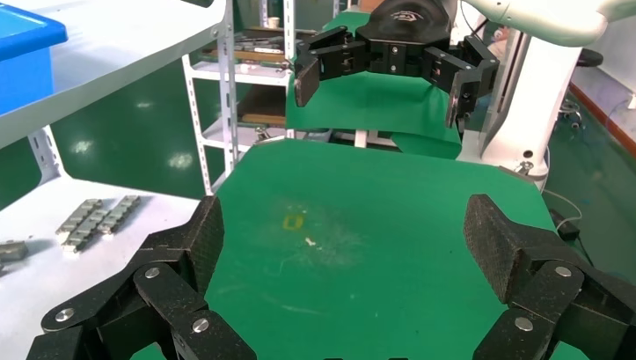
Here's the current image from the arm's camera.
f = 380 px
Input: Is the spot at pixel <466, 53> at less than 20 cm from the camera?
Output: Nope.
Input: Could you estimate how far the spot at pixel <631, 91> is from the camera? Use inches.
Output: 114.4
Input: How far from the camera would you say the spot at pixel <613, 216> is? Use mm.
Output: 2163
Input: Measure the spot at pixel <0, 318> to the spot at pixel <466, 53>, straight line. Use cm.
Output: 71.2
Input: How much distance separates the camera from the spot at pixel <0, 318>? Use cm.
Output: 56.0
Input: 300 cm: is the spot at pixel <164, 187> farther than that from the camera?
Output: Nope.
